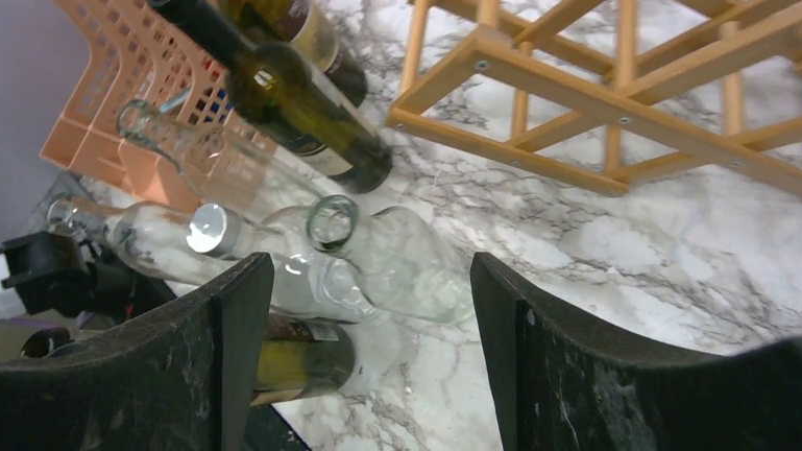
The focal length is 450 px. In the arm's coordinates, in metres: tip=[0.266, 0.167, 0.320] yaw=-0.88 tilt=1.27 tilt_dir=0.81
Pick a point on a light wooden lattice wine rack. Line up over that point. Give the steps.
Light wooden lattice wine rack: at (769, 25)
Going straight down, the gripper lands at: (508, 335)
Offset right in the picture ~ 0.161 m
Offset up in the picture ~ 0.111 m
Picture right, in the arm's axes = (cos(yaw), sin(yaw)) = (cos(-0.88), sin(-0.88)) = (0.637, -0.771)
Picture up, in the arm's axes = (-sin(yaw), cos(yaw)) = (0.771, 0.637)
Move = offset right * picture right + offset up * picture up = 0.161 * (0.637, -0.771) + 0.111 * (0.771, 0.637) = (0.188, -0.053) m
Target = tip + move = (0.266, 0.167) + (0.188, -0.053) = (0.454, 0.114) m
Distance to move = sqrt(0.188**2 + (-0.053)**2) = 0.195 m
Lined up before the move (within 0.02 m)? 0.195 >= 0.02, so no
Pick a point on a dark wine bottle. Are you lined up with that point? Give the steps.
Dark wine bottle: at (308, 352)
Going straight down, the gripper lands at: (508, 335)
Offset right in the picture ~ -0.157 m
Offset up in the picture ~ -0.016 m
Picture right, in the arm's axes = (cos(yaw), sin(yaw)) = (cos(-0.88), sin(-0.88)) = (0.637, -0.771)
Picture up, in the arm's axes = (-sin(yaw), cos(yaw)) = (0.771, 0.637)
Move = offset right * picture right + offset up * picture up = -0.157 * (0.637, -0.771) + (-0.016) * (0.771, 0.637) = (-0.112, 0.111) m
Target = tip + move = (0.266, 0.167) + (-0.112, 0.111) = (0.154, 0.278) m
Distance to move = sqrt((-0.112)**2 + 0.111**2) = 0.158 m
Lined up (within 0.02 m)? 0.158 >= 0.02, so no
